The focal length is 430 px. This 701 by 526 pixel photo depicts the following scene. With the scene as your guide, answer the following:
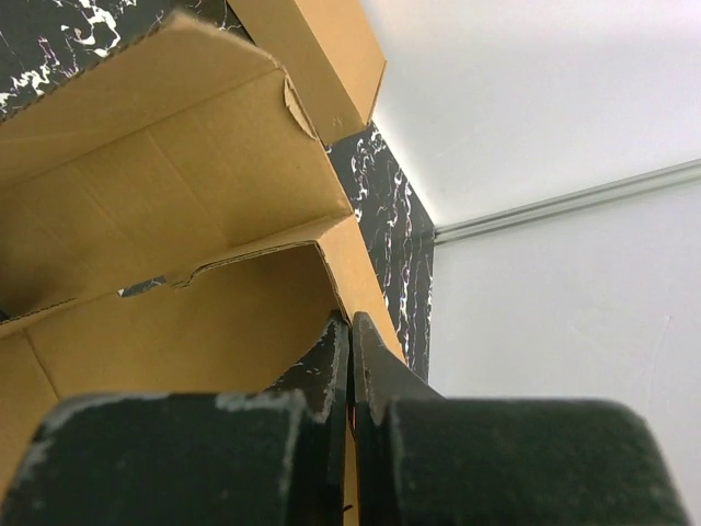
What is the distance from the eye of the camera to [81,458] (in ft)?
0.102

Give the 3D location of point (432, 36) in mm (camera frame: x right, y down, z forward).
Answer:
(109, -327, 603)

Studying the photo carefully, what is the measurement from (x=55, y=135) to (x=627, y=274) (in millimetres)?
742

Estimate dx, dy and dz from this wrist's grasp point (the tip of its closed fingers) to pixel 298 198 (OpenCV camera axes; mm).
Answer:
(-21, -47, 24)

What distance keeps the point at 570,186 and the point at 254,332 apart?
2.445 feet

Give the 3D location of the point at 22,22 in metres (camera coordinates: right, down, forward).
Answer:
(-0.192, -0.142, 0.246)

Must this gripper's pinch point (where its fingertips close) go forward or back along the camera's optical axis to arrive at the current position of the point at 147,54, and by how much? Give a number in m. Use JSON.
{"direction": "back", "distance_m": 0.055}

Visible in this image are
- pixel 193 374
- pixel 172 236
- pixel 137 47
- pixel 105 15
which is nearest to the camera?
pixel 137 47

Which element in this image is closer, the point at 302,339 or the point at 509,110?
the point at 302,339

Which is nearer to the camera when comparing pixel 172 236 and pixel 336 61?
pixel 172 236

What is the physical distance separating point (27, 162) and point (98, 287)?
0.268 feet

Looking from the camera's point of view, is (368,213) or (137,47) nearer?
(137,47)

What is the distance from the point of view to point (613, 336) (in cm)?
61.3

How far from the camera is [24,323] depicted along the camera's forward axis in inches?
8.37

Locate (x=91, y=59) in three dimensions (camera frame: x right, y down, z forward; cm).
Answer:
(-17.3, -13.6, 27.8)

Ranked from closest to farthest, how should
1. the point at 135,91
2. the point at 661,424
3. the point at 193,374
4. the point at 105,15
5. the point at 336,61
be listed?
the point at 135,91 < the point at 193,374 < the point at 105,15 < the point at 336,61 < the point at 661,424

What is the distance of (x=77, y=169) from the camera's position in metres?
0.166

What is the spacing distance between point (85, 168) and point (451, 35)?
57.2 cm

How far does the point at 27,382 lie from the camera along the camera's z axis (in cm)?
21.4

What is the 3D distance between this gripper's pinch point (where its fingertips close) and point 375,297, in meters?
0.023

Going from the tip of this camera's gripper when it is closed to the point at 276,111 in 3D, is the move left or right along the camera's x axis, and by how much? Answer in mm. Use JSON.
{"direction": "left", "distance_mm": 26}

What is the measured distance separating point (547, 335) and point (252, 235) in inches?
23.70

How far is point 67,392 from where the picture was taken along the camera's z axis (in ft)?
0.732

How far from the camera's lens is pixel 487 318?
0.735 meters

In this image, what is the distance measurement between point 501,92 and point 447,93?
8.1cm

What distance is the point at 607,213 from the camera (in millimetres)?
744

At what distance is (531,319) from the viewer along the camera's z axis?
694mm
